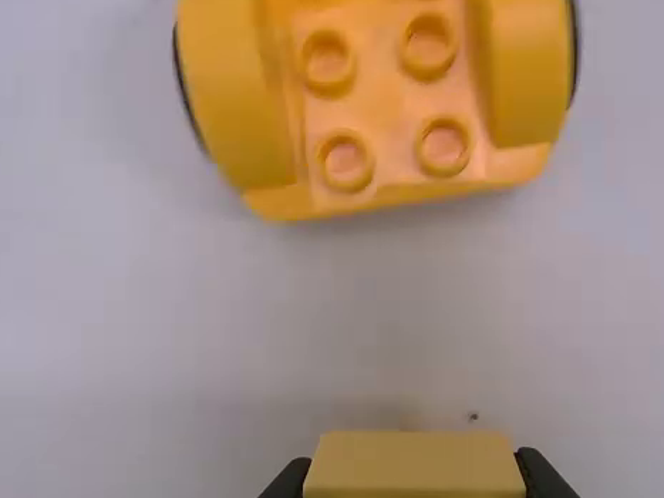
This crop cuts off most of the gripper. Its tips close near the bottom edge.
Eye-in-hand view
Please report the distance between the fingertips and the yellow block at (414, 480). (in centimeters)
1.6

